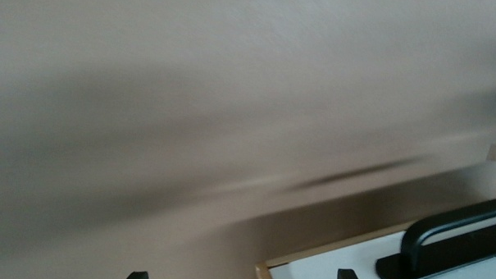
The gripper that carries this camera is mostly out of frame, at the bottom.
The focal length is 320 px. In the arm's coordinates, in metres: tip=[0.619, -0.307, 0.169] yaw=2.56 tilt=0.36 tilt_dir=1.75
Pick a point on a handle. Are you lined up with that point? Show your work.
Handle: pixel (436, 224)
Spot straight below the gripper: (210, 160)
Offset right in the image ≈ 0.141 m
Offset up in the image ≈ -0.009 m
Image right, in the arm's axes = (cos(yaw), sin(yaw)) = (cos(2.56), sin(2.56)) = (-0.836, 0.549)
Image up, in the arm's axes = (-sin(yaw), cos(yaw)) = (-0.549, -0.836)
Move = offset right × image right + offset up × image up = 0.141 × (-0.836, 0.549) + (-0.009) × (-0.549, -0.836) = (-0.113, 0.085) m
Goal = tip + move = (0.619, -0.307) + (-0.113, 0.085) = (0.506, -0.222) m
Distance to move = √((-0.113)² + 0.085²) = 0.141 m
Lined up (within 0.02 m)? 0.141 ≥ 0.02, so no
